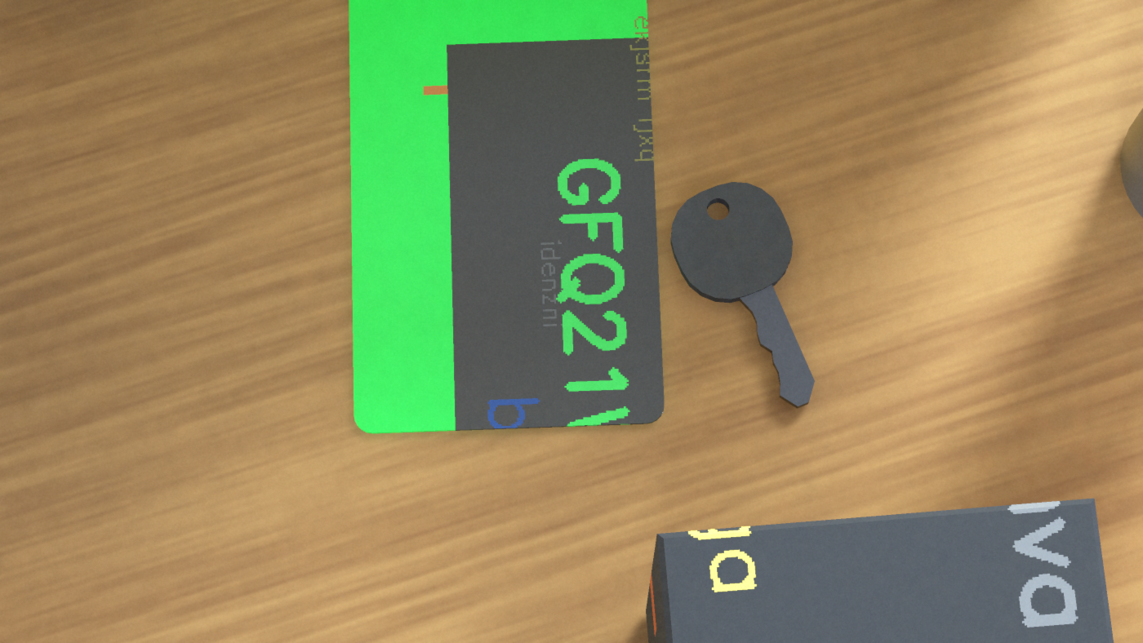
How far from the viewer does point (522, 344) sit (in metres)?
0.415

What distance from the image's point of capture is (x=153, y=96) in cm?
42.8

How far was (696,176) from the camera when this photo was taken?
423 millimetres

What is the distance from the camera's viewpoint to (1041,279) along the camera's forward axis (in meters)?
0.418

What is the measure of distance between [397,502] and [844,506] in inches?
3.04

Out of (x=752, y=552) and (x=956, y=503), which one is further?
(x=956, y=503)

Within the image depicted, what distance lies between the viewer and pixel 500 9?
0.430 meters

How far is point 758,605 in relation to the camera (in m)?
0.315

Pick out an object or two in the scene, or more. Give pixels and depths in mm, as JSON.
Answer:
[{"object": "key", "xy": [744, 269], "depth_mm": 416}]

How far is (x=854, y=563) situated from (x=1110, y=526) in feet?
0.348

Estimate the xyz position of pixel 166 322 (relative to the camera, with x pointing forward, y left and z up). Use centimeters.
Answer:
(41.8, 7.1, 0.0)

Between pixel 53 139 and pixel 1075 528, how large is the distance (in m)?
0.203

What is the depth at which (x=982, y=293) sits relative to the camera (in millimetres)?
417

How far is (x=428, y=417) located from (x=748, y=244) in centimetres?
6.4

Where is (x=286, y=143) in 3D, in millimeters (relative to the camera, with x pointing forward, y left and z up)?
(425, 51, 32)

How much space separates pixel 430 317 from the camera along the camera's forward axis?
0.417 m
